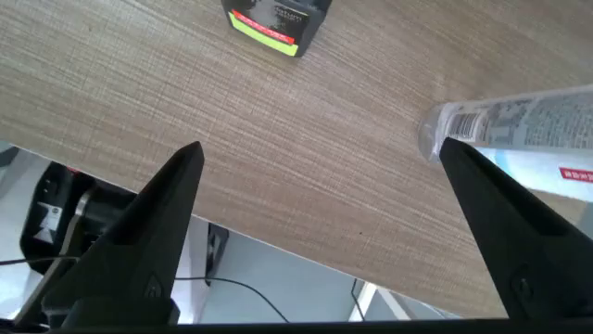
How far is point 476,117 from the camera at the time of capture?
20.5 cm

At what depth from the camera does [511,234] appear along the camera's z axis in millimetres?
84

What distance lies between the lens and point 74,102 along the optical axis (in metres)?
0.226

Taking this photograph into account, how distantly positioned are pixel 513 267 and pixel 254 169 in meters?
0.195

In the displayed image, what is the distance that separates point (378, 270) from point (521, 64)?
0.232 m

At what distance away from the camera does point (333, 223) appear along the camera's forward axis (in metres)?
0.272

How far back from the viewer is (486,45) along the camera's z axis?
0.269 m

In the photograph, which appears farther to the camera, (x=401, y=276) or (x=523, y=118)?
(x=401, y=276)

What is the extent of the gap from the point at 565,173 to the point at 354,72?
159 millimetres

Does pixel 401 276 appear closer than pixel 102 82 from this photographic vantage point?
No

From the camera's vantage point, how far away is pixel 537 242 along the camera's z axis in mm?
74

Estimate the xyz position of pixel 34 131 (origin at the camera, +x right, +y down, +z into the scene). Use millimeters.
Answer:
(-195, -26, 224)

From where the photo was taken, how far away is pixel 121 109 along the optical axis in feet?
0.758

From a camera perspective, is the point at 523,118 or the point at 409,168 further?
the point at 409,168

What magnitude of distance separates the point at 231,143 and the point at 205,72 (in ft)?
0.192

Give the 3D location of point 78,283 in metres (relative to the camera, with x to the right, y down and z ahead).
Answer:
(-0.048, 0.026, 0.066)

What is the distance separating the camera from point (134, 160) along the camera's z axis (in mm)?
238

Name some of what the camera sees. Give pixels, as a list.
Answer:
- dark bottle [277,19]
- clear bottle [528,125]
